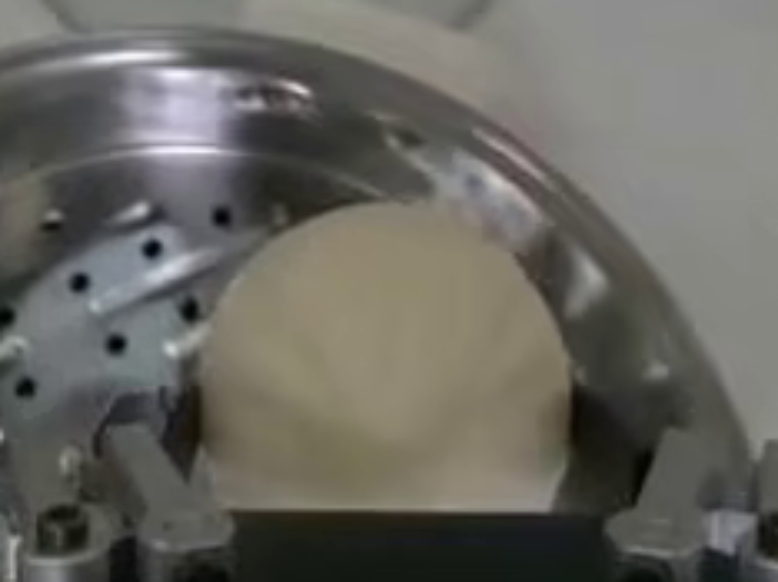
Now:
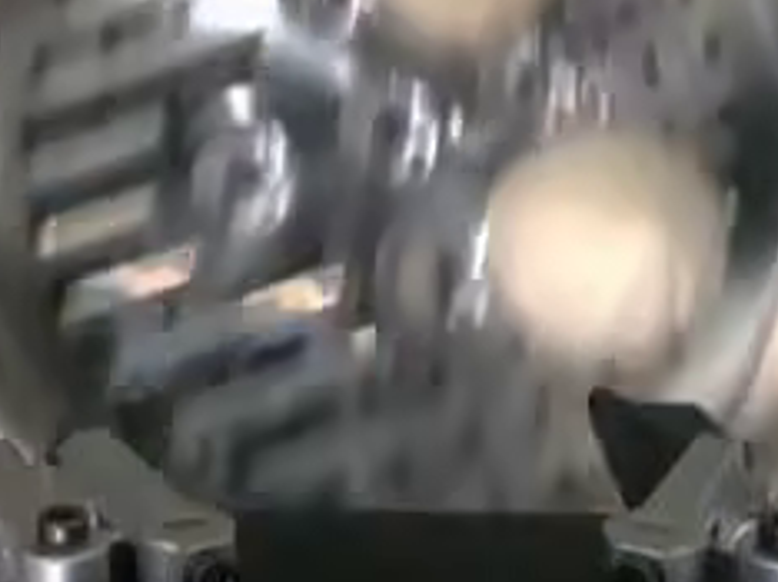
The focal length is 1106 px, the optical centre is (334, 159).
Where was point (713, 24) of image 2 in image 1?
hidden
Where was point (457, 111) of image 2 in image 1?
out of view
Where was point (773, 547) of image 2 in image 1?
on the gripper
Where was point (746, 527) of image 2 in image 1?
on the gripper
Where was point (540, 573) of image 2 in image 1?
on the gripper
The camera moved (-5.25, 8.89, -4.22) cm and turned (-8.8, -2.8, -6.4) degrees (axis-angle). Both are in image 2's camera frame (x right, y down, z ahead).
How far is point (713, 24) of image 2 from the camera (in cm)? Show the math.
Same point in image 1: hidden, so can't triangulate
Depth by eye ≈ 38.3 cm
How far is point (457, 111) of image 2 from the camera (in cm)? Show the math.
Same point in image 1: out of view, so can't triangulate
Depth by eye ≈ 37.3 cm
